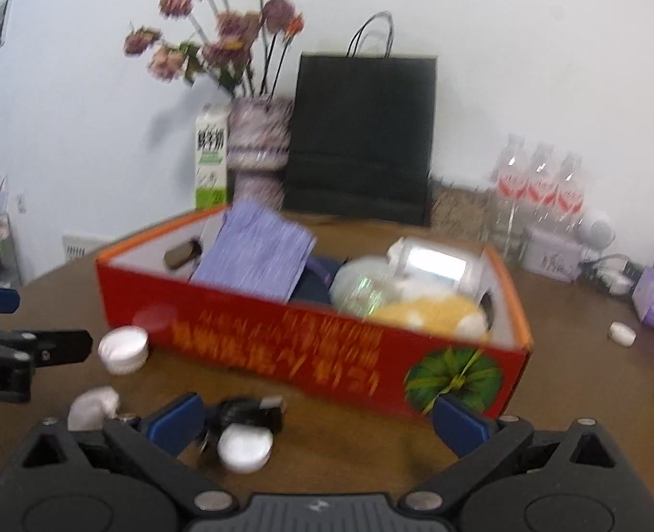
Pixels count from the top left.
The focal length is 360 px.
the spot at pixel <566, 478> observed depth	0.050 meters
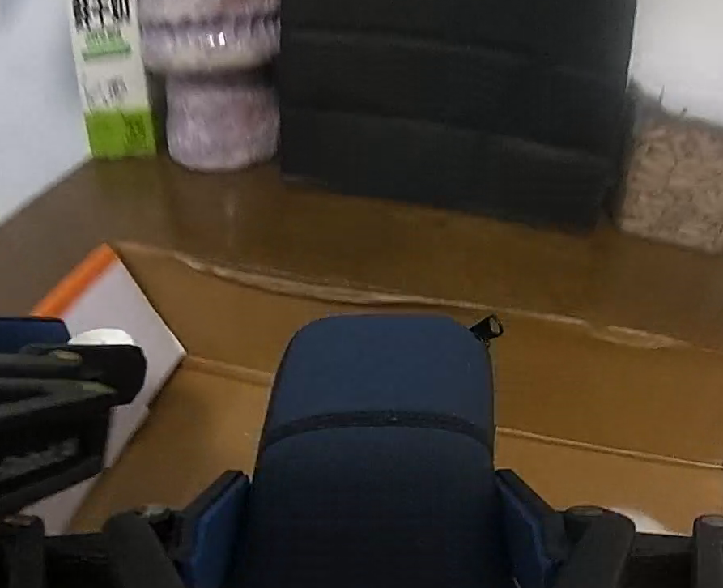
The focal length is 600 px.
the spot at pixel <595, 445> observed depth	0.262 meters
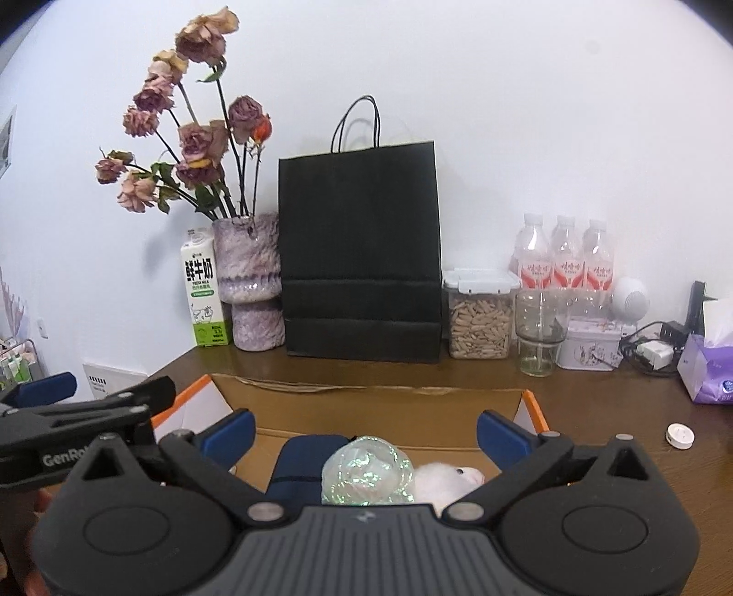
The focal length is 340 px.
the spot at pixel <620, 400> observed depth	0.358 meters
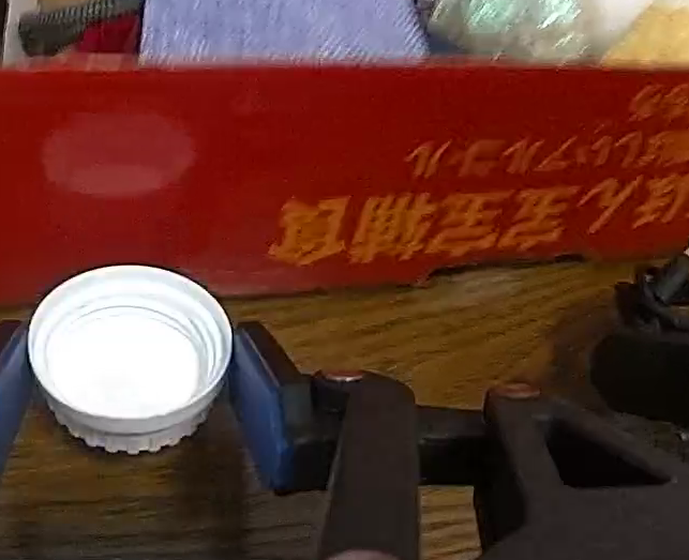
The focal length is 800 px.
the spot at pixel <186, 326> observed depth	0.155 meters
